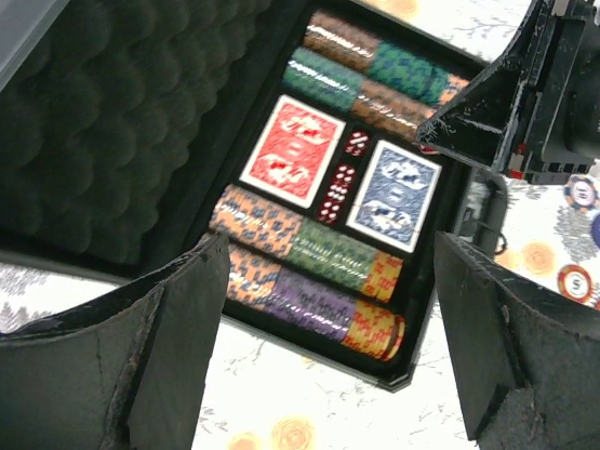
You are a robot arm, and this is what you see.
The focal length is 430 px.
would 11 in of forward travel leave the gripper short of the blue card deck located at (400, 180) no
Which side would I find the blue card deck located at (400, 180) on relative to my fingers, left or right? right
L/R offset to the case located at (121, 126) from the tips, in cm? 11.4 cm to the left
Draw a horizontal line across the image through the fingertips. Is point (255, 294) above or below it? below
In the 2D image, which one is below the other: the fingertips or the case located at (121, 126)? the fingertips
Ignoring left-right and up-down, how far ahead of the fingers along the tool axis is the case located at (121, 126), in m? 0.094 m
